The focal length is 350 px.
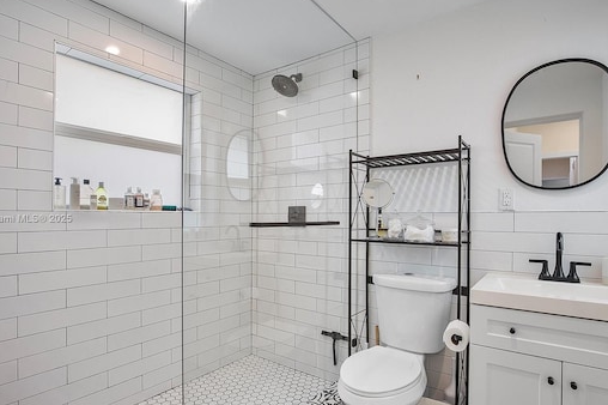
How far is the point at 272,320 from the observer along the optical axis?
2.11 m

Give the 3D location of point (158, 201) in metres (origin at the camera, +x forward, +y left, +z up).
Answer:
(2.41, 0.99, 0.00)

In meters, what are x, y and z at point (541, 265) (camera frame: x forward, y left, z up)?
(1.87, -1.26, -0.34)

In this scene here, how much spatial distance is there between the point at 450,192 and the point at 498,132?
41 centimetres

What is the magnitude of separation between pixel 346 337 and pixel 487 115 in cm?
162

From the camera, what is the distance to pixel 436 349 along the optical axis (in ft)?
6.31

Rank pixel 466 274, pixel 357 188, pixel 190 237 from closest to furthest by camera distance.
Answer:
pixel 190 237
pixel 466 274
pixel 357 188

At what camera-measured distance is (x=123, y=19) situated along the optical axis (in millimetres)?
2220

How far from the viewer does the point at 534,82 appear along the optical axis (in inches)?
76.4

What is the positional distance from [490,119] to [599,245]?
2.78 feet

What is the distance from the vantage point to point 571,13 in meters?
1.87

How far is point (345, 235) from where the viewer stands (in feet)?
7.91

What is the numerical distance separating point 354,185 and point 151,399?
6.36 ft

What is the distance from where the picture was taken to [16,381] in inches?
68.1

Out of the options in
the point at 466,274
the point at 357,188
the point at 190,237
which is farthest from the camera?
the point at 357,188

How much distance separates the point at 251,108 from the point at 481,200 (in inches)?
55.3

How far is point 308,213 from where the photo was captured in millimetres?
2257

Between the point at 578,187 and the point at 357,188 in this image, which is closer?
the point at 578,187

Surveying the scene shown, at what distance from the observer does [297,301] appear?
7.39ft

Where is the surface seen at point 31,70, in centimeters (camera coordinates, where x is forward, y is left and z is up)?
(185, 141, 68)

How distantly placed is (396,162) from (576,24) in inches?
43.9

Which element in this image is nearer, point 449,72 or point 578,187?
point 578,187
